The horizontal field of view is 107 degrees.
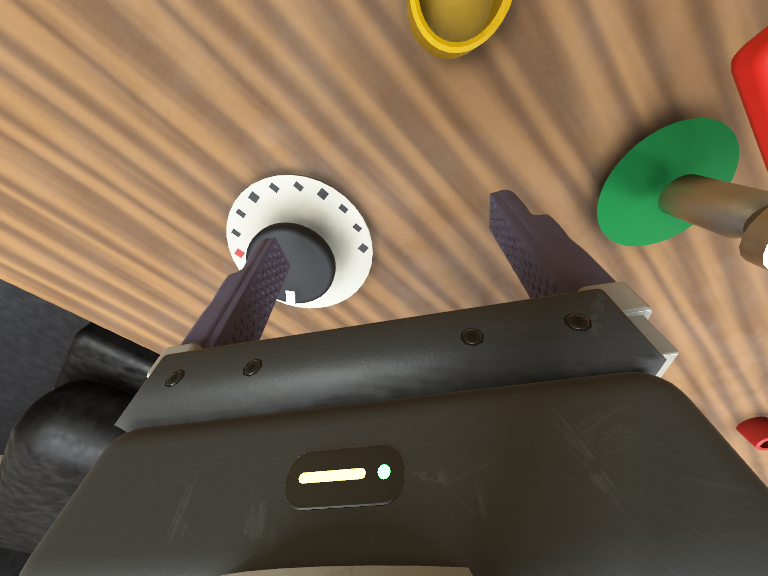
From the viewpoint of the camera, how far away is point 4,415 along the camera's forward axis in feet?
5.572

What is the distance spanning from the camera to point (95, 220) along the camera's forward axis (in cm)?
21.3

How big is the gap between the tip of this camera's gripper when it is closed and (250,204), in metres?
0.108

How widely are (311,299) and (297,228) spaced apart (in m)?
0.053

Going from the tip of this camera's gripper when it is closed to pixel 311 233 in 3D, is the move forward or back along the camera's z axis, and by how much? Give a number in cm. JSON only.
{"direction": "forward", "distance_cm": 3.3}

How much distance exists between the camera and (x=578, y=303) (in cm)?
6.0

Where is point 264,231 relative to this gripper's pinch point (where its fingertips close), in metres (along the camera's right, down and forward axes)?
(-0.074, -0.006, 0.029)

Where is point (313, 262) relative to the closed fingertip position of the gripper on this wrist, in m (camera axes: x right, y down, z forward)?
(-0.046, 0.012, 0.039)

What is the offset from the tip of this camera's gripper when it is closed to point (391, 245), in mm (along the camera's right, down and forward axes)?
(7, -4, 71)

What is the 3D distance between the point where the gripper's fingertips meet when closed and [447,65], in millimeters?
104

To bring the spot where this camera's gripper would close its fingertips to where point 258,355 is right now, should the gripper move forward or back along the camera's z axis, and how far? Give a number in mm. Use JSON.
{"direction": "back", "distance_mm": 81}

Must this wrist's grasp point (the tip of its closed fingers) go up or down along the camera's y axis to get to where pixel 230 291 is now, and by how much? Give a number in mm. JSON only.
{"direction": "down", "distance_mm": 31}

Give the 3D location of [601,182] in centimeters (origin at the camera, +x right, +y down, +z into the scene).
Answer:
(14.8, -7.2, 19.4)

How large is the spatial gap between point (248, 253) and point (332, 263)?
0.180 feet

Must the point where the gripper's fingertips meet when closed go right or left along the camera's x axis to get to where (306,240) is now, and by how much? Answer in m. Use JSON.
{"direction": "left", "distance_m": 0.048}

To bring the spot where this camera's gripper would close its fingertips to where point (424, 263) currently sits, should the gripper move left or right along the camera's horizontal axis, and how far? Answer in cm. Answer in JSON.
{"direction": "right", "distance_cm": 3.4}

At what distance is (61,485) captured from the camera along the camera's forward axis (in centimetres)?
103.5

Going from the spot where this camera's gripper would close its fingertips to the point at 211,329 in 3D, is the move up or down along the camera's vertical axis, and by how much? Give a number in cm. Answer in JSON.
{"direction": "down", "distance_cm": 4.4}

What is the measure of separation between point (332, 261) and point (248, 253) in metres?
0.055

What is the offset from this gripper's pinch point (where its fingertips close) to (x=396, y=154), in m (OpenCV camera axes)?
(0.010, -0.058, 0.036)
